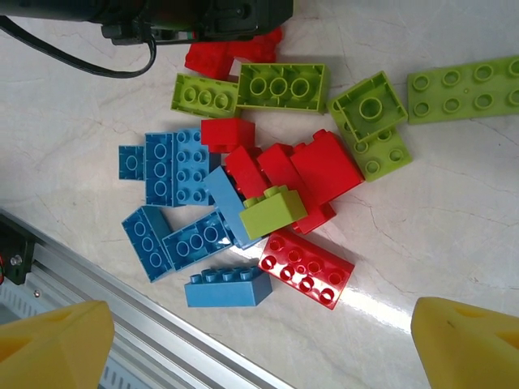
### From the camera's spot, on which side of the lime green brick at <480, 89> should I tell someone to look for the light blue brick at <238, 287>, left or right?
Left

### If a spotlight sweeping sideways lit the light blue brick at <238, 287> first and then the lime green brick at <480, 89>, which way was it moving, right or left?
Right

